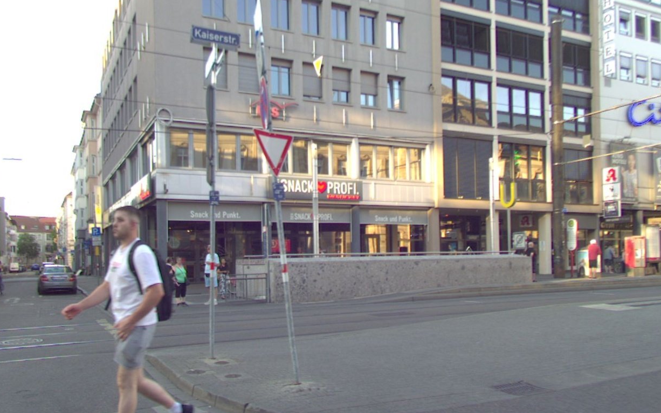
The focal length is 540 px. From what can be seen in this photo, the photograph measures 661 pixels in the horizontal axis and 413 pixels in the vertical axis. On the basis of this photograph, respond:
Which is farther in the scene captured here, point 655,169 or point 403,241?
point 655,169

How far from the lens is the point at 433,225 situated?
30139mm

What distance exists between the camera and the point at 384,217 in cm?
2899

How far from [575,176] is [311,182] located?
62.5 ft

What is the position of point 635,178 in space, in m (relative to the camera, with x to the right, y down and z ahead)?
(20.52, -1.75, 38.48)

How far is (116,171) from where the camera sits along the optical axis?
1379 inches

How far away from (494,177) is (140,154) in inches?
706

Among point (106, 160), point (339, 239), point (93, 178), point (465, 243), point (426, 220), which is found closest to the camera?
point (426, 220)

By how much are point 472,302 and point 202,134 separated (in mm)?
12813

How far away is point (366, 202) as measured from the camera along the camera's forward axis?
2798cm

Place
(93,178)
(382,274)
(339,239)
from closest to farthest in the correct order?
(382,274) < (339,239) < (93,178)

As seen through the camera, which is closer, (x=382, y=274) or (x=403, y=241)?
(x=382, y=274)

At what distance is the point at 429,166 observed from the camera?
99.6ft

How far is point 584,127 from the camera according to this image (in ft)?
122

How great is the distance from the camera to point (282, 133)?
6.15m

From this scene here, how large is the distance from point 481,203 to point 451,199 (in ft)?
6.38

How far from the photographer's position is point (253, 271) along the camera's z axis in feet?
66.9

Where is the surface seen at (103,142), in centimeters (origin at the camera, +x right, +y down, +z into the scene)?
(-1785, -492, 4141)

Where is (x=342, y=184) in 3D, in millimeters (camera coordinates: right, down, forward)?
(559, -1057, 27220)

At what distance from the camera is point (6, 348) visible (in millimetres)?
9132

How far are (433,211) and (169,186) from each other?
47.5 feet

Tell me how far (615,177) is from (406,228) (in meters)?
13.7

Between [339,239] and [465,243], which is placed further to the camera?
[465,243]
